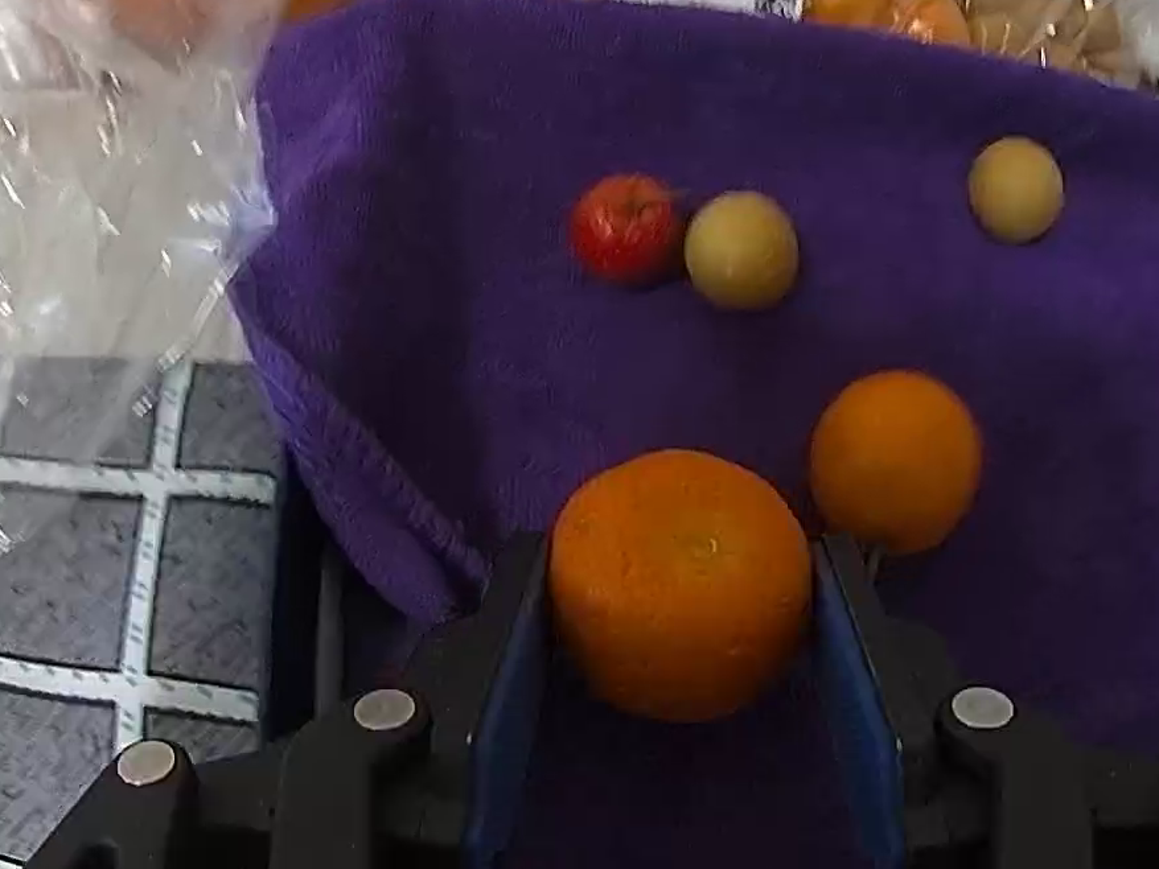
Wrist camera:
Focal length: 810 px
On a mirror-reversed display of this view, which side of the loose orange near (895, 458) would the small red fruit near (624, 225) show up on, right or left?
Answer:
right
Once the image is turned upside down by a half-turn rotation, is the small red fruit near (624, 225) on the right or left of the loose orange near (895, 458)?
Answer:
right
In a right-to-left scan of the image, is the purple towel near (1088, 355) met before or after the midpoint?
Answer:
before
